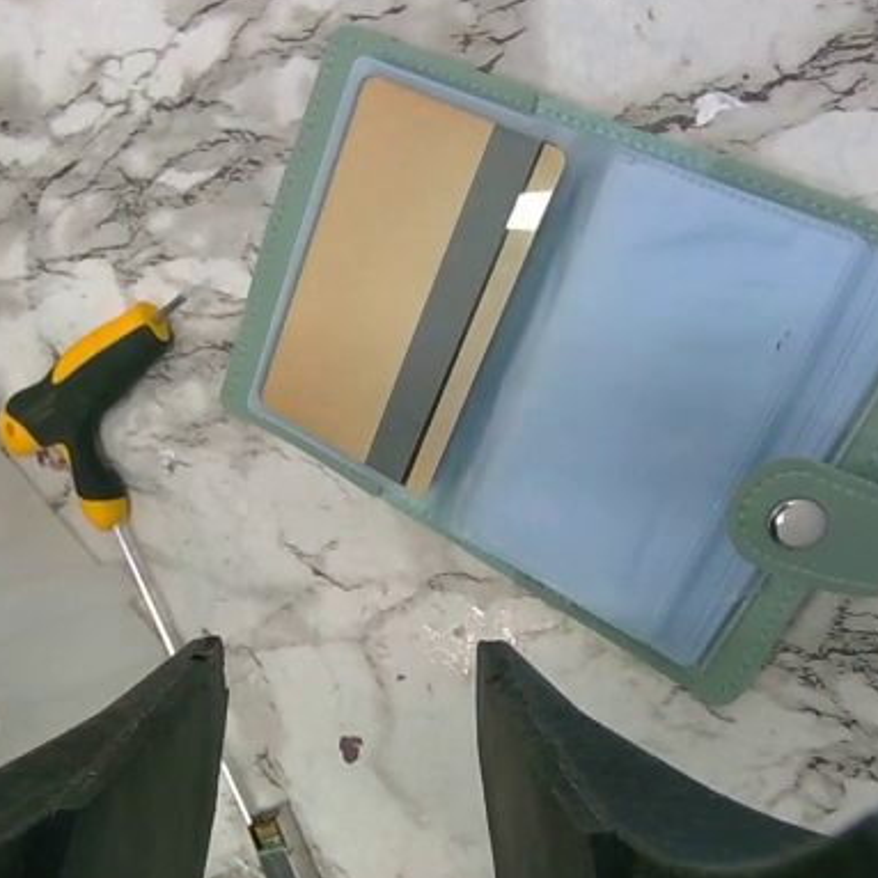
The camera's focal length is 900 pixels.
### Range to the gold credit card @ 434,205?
208 mm

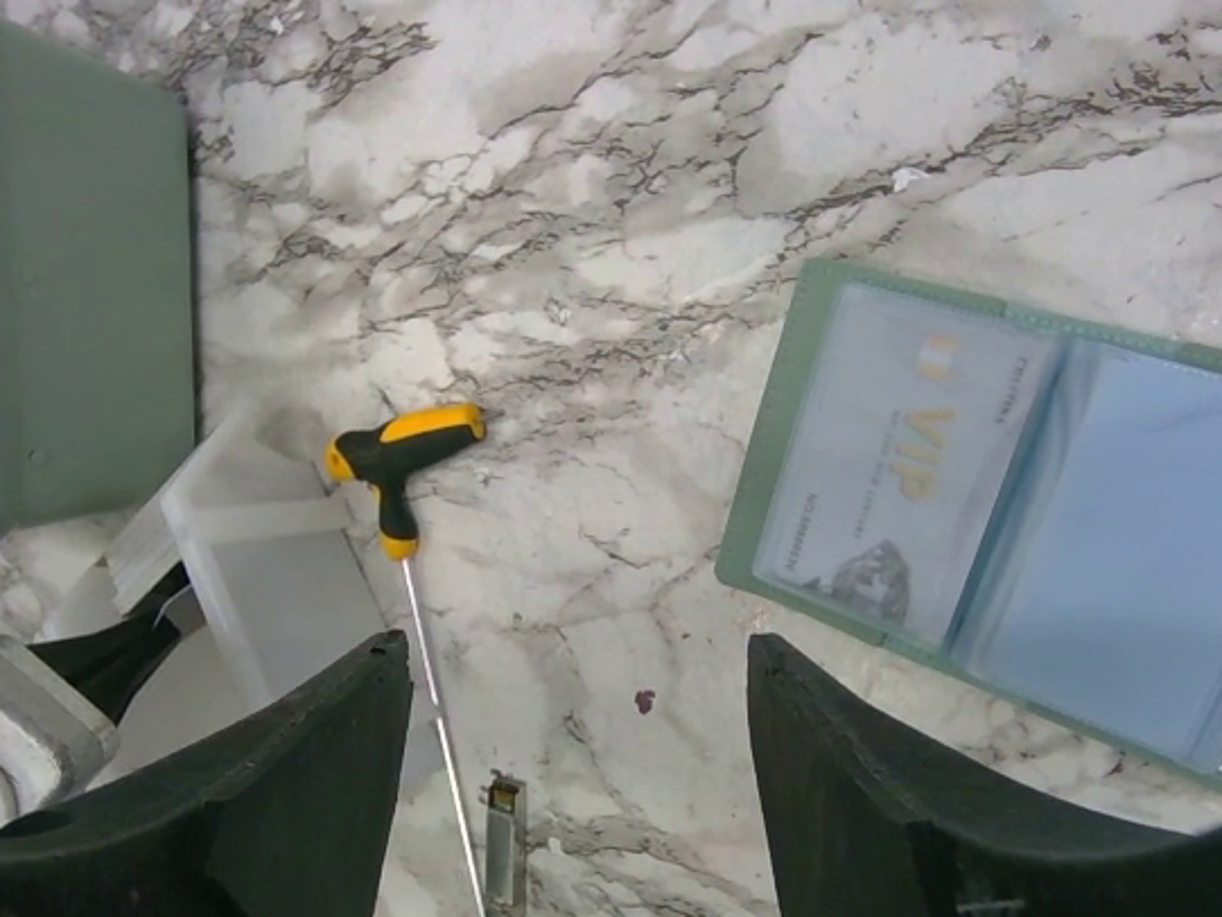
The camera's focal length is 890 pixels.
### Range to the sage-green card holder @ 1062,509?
239 mm

